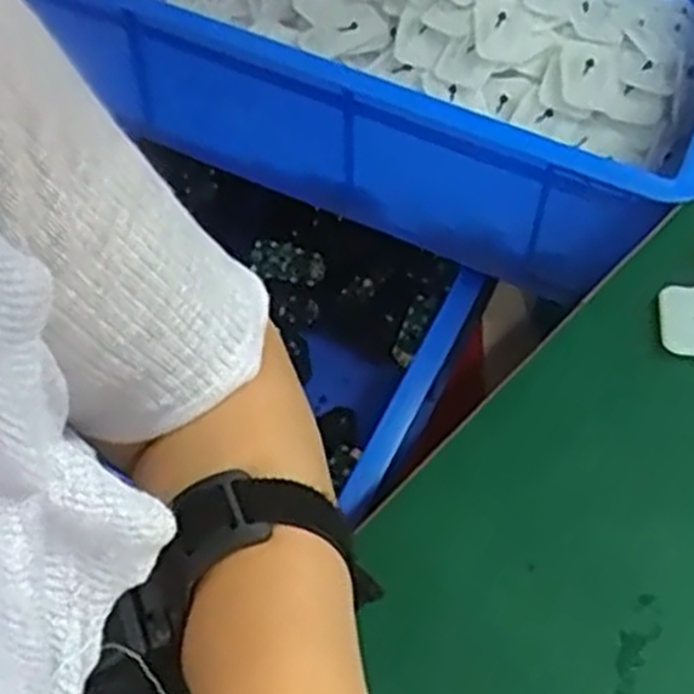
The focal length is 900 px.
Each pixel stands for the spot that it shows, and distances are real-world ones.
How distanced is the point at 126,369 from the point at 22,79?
0.101 m

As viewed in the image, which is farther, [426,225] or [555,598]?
[426,225]

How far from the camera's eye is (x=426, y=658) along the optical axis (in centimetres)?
37.4

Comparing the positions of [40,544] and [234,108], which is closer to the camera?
[40,544]

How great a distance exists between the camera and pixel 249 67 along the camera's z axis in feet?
1.998

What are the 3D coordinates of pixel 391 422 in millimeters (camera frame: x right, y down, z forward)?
(29, 50, 610)

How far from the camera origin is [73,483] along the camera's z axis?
22.7cm

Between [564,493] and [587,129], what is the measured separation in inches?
13.49

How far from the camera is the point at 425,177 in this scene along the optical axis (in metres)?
0.603

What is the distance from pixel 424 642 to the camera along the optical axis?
0.377m

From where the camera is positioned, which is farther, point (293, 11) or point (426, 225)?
point (293, 11)

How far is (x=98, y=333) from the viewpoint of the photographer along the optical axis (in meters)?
0.283

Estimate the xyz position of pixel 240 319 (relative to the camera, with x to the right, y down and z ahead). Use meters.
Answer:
(-0.040, -0.010, 0.337)

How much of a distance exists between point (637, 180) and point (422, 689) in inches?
11.89

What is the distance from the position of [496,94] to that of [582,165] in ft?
0.567

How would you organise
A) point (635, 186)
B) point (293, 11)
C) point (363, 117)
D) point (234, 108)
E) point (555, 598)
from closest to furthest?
point (555, 598)
point (635, 186)
point (363, 117)
point (234, 108)
point (293, 11)

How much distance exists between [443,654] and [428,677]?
11 millimetres

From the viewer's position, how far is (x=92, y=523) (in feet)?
0.765

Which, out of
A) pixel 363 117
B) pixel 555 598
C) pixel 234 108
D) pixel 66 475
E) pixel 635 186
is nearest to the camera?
pixel 66 475

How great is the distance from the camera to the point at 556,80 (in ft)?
2.168

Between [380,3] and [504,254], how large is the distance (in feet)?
0.780

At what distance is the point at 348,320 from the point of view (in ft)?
2.443

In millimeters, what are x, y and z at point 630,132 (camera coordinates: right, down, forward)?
(206, -156, 648)
